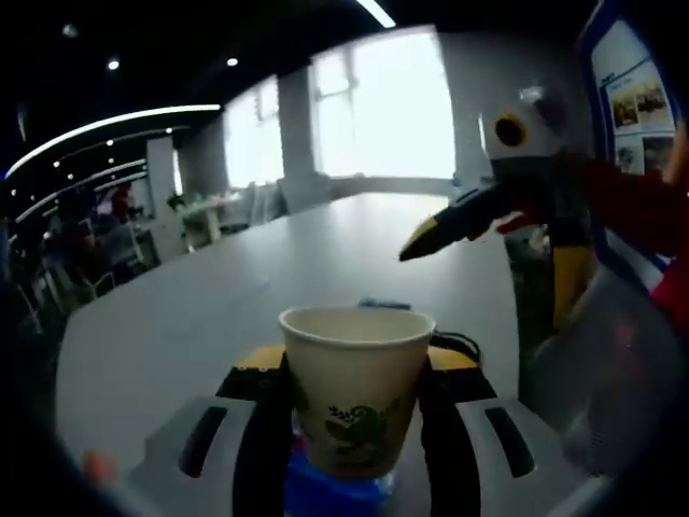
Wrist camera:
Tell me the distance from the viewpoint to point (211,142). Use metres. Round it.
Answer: Point (211,142) sits 3.74m from the camera.
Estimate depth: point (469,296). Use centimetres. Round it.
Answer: The distance from the camera to point (469,296) is 44cm.
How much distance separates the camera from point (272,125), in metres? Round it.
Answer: The depth of point (272,125) is 2.97m.
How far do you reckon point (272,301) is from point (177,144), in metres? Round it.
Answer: A string stretched from point (272,301) to point (177,144) would measure 5.97m.
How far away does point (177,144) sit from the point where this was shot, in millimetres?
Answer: From the viewpoint of this photo, point (177,144) is 3849mm away.
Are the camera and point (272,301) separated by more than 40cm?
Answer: Yep.
